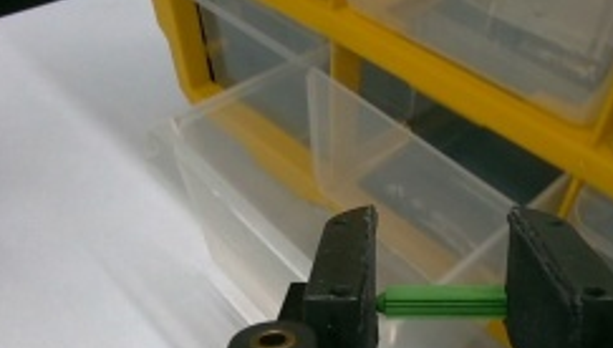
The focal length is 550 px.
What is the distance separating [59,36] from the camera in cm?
46.8

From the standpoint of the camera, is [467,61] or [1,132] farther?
[1,132]

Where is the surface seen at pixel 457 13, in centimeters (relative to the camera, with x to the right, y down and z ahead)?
(5.3, -5.6, 19.1)

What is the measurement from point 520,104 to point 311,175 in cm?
13.1

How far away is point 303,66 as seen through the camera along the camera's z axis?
0.238 m

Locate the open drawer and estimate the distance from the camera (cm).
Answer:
[276,182], 32.3 cm

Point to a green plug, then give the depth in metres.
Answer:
[442, 301], 0.087 metres

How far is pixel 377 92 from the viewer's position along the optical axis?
25.5 cm

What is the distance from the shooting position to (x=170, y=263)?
11.56 inches

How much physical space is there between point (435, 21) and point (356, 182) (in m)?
0.084

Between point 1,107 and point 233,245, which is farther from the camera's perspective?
point 1,107

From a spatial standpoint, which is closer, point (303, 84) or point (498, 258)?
point (498, 258)

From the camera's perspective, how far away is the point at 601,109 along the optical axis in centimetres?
16.0

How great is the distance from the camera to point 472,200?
194 millimetres

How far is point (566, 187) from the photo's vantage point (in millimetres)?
177

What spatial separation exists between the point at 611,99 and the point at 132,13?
42.3 cm

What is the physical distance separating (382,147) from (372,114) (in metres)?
0.015

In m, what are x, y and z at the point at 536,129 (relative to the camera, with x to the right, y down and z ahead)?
(0.078, -0.015, 0.178)

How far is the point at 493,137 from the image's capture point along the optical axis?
0.701ft
